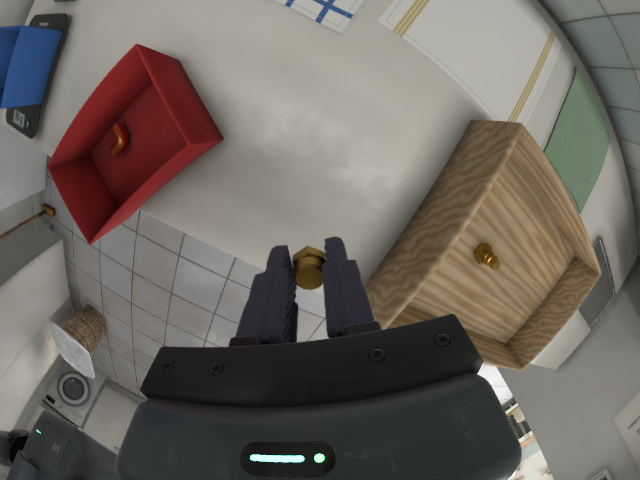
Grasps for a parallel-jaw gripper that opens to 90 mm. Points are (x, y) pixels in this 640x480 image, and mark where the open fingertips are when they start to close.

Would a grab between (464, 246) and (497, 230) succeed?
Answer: No

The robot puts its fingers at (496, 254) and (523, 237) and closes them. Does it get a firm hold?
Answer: No

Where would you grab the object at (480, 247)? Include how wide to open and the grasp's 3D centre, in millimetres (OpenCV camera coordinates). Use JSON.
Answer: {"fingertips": [[465, 268], [500, 238]], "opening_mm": 70, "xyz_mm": [232, 19, 300]}

